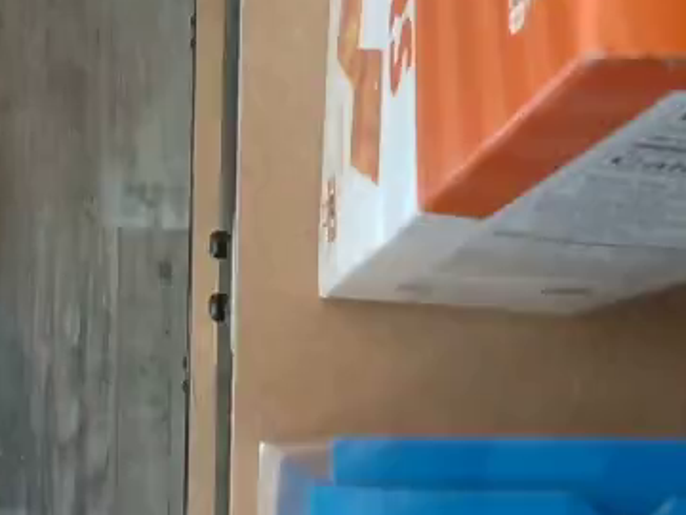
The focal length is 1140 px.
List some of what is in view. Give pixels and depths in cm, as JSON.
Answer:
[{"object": "tan board", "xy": [281, 351], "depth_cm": 31.4}]

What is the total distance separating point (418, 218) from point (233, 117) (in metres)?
0.151

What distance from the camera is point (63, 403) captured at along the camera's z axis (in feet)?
3.280

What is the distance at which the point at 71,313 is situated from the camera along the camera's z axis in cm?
101.3

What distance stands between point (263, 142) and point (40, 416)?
73.5 centimetres

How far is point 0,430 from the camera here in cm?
98.8

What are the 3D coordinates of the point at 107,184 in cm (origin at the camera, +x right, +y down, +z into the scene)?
(-21.3, -6.6, 103.5)

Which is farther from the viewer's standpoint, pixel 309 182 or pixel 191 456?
pixel 191 456

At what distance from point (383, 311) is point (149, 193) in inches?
29.43

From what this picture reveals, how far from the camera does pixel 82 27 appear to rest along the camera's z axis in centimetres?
105.3

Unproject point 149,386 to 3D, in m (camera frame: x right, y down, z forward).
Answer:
(-0.172, 0.115, 1.014)

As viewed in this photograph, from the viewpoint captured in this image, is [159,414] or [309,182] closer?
[309,182]

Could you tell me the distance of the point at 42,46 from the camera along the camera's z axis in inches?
41.12

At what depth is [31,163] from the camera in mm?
1027

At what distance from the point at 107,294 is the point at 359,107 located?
0.799 metres

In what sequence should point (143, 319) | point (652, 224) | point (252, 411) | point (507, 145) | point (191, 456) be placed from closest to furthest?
point (507, 145), point (652, 224), point (252, 411), point (191, 456), point (143, 319)

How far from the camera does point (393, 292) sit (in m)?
0.295

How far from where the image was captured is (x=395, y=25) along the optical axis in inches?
8.40
